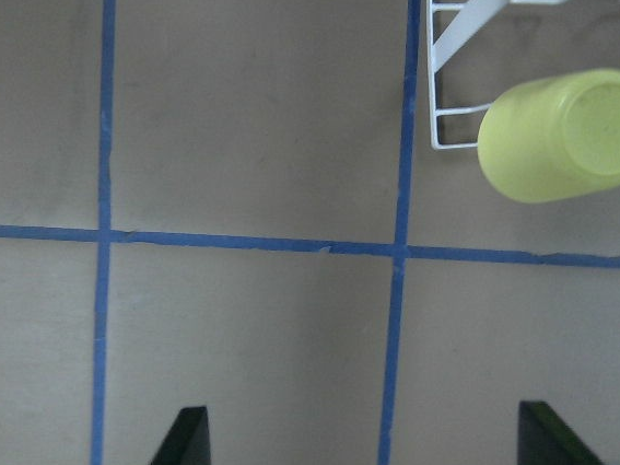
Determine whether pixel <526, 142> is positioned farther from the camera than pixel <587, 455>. Yes.
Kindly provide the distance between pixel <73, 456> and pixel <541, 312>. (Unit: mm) 406mm.
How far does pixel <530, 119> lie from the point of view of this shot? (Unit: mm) 260mm.
